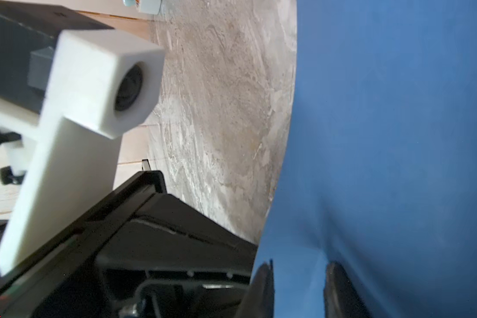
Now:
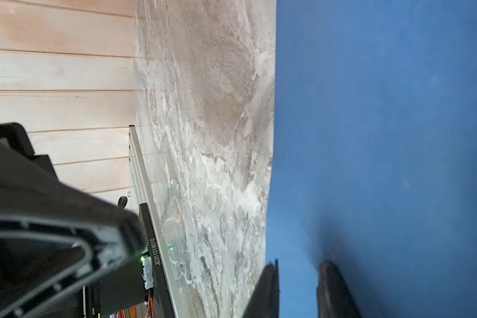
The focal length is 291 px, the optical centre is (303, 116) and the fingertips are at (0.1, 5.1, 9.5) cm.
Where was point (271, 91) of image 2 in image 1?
[286, 124]
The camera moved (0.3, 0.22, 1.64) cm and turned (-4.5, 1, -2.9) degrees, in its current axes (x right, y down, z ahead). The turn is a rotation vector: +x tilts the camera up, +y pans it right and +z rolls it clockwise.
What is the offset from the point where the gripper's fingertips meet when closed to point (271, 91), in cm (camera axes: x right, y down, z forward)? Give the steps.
In image 1: (286, 124)
Lens distortion: small
Without the rotation = (286, 124) rotated by (4.5, -1, 2.9) degrees = (281, 100)
Parallax in x = 281 − 271 = 10 px
Pixels from centre = 281 − 303 = -22 px
Depth = (focal length × move right − pixels from centre × move ahead) ÷ parallax = (291 × 0.3 − (-22) × 1.64) ÷ 10 = (87.3 − (-36.08)) ÷ 10 = 123.38 ÷ 10 = 12.3 cm
Right of the camera = (x − centre x) × depth ÷ focal length = (271 − 303) × 12.3 ÷ 291 = -1.4 cm
Down from the camera = (y − centre y) × depth ÷ focal length = (91 − 116) × 12.3 ÷ 291 = -1.1 cm
From the fingertips = (right, down, depth) − fingertips = (-1.4, -1.1, 12.3) − (0.1, 5.1, 9.5) = (-1.5, -6.2, 2.8) cm
Is that point where the fingertips would close? no
